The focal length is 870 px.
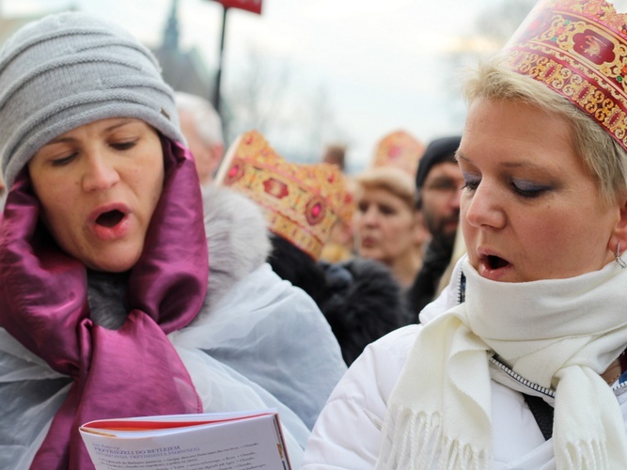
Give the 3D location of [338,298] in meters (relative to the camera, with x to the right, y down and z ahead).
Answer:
(0.10, 0.26, 3.54)

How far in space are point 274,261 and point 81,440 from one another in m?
1.44

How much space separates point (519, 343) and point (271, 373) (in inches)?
43.2

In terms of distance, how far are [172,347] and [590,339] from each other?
1.22 meters

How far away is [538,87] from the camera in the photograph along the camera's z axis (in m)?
1.80

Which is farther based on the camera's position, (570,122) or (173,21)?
(173,21)

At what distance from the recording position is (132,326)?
8.46ft

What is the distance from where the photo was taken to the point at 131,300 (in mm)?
2654

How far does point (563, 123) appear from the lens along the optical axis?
1787 mm

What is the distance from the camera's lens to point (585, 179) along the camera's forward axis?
179 centimetres

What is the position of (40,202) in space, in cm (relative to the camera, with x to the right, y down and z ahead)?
(-84, -10, 271)

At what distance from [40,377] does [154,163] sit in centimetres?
73

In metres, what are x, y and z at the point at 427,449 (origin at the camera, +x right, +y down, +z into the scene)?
(0.24, 0.45, 1.84)

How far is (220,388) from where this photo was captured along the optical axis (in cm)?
262

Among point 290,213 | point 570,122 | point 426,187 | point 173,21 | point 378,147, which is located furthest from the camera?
point 173,21

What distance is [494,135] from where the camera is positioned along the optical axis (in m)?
1.83

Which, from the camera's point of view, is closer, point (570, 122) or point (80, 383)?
point (570, 122)

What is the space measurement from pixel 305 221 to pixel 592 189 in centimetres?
213

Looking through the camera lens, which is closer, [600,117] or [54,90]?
[600,117]

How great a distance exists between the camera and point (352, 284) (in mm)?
3627

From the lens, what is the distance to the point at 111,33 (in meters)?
2.77

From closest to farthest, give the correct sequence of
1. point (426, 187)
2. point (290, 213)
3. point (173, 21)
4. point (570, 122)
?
point (570, 122)
point (290, 213)
point (426, 187)
point (173, 21)

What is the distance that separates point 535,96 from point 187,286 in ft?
4.24
